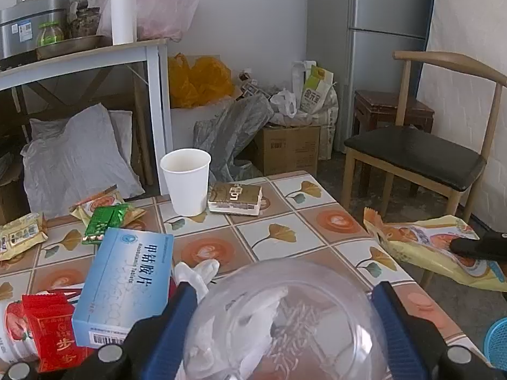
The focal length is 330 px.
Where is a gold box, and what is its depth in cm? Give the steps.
Pixel: (235, 199)
Opposite edges: (209, 197), (262, 201)
Span in the image = √((262 − 209)² + (201 − 197)²) = 53 px
Real span ≈ 7.8 cm
Depth = focal length × real span ÷ span in the image = 330 × 7.8 ÷ 53 = 48.6 cm
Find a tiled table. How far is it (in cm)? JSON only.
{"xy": [279, 228], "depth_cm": 45.8}
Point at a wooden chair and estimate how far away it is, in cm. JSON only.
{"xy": [419, 152], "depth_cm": 92.1}
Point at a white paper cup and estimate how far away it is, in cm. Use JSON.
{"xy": [185, 180], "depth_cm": 43.6}
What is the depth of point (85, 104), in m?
1.467
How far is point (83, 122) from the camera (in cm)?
119.6
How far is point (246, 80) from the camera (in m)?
1.866
